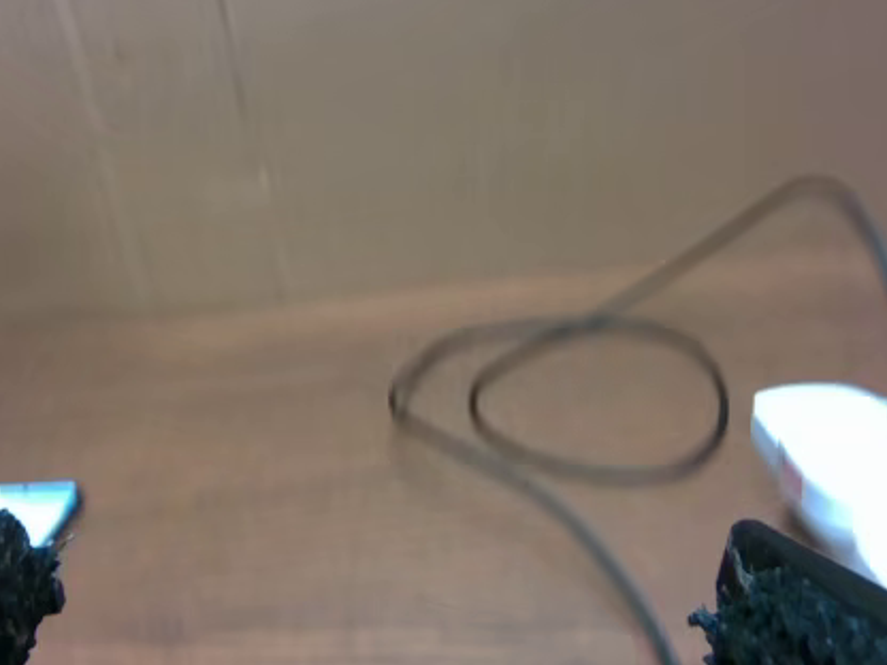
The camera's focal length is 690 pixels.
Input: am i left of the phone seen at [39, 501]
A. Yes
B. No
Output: B
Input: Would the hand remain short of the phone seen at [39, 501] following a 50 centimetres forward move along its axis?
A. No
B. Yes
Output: A
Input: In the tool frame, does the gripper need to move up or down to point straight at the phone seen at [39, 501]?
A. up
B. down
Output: B
